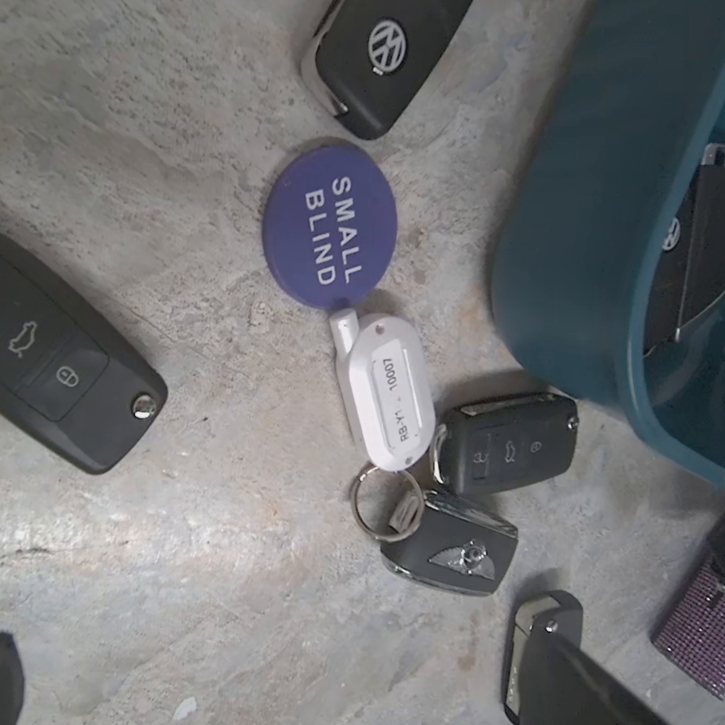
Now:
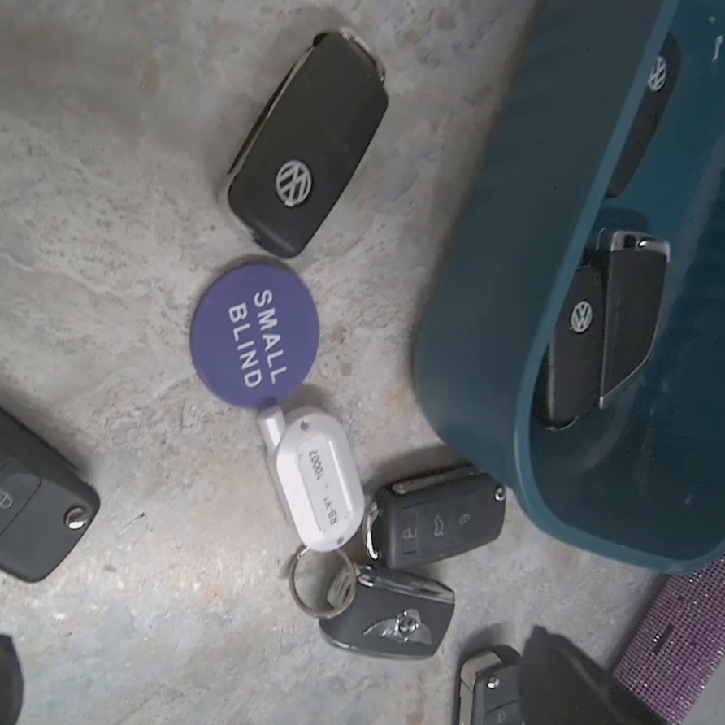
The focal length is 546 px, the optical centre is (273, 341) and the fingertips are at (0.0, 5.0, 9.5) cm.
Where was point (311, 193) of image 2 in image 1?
[404, 61]
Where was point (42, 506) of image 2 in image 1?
[109, 389]
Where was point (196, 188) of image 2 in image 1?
[276, 55]
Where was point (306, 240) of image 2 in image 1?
[391, 121]
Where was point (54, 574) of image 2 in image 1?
[115, 470]
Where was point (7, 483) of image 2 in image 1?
[74, 359]
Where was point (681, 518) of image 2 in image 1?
out of view
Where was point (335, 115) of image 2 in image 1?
out of view
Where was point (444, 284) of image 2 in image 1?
[527, 190]
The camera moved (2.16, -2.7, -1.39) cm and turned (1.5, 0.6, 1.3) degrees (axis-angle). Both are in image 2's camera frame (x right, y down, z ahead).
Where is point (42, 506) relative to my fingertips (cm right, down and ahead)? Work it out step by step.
Match in image 1: (109, 389)
Lens distortion: small, but non-square pixels can throw off triangulation
Depth ≈ 15.3 cm
Right of the camera ≈ -6.5 cm
Down from the camera ≈ 4.3 cm
From the fingertips = (right, down, depth) − fingertips = (-6.5, 4.3, 15.3) − (0.0, 5.0, 9.5) = (-6.5, -0.7, 5.8) cm
If I closed now, would that point be between the fingertips? no
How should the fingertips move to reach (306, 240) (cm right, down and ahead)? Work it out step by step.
Match in image 1: (391, 121)
Lens distortion: small
Corrected for the turn = (391, 121) rotated by (-1.5, -0.6, -1.3) degrees = (379, 135)
Parallax in y = 135 − 240 = -105 px
Pixels from centre = 135 − 341 = -206 px
Depth = (focal length × move down − pixels from centre × move ahead) ÷ parallax = (546 × (-2.7) − (-206) × (-1.39)) ÷ (-105) = (-1474.2 − 286.34) ÷ (-105) = -1760.54 ÷ (-105) = 16.8 cm
Right of the camera ≈ 1.0 cm
Down from the camera ≈ -2.9 cm
From the fingertips = (right, down, depth) − fingertips = (1.0, -2.9, 16.8) − (0.0, 5.0, 9.5) = (1.0, -7.9, 7.3) cm
If I closed now, would that point be between the fingertips? no
